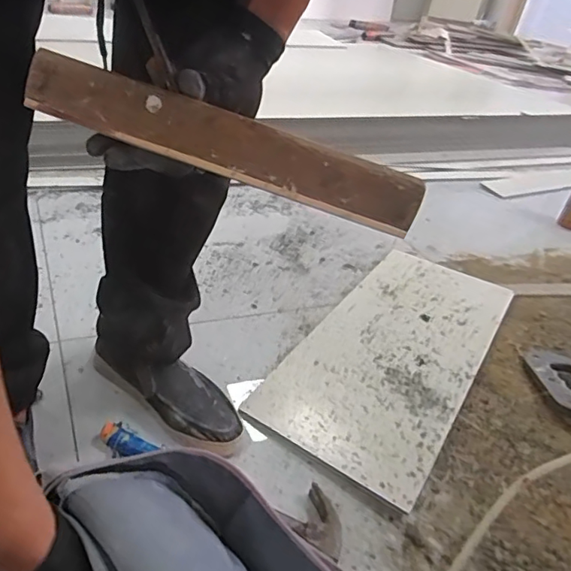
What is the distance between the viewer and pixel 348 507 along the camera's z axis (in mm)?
659

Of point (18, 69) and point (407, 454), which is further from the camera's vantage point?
point (407, 454)

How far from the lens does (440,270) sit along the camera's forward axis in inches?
43.48

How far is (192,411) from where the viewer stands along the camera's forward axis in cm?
67.0

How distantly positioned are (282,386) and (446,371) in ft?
0.845

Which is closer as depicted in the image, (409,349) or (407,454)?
(407,454)

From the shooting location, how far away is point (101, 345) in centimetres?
71.5

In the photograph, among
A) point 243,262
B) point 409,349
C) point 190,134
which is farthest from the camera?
point 243,262

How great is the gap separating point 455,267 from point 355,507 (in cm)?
62.5

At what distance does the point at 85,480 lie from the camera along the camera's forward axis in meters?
0.378

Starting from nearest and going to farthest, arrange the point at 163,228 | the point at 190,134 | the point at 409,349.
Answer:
the point at 190,134 → the point at 163,228 → the point at 409,349

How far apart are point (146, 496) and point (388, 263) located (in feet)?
2.645

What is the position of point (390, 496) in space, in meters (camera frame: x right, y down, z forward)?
(0.111, 0.238, 0.665)

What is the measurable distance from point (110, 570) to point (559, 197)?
143.2 centimetres

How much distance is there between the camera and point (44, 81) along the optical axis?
0.331m

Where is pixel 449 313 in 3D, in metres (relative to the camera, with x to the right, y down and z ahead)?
(0.273, 0.042, 1.000)

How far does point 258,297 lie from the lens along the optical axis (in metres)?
0.957

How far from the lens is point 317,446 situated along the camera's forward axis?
0.707 meters

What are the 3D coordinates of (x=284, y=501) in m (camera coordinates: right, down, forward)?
(-0.009, 0.246, 0.643)

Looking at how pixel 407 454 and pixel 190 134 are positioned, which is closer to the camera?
pixel 190 134

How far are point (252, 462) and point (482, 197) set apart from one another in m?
1.106

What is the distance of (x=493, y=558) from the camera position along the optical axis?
2.123 feet

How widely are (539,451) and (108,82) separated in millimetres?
715
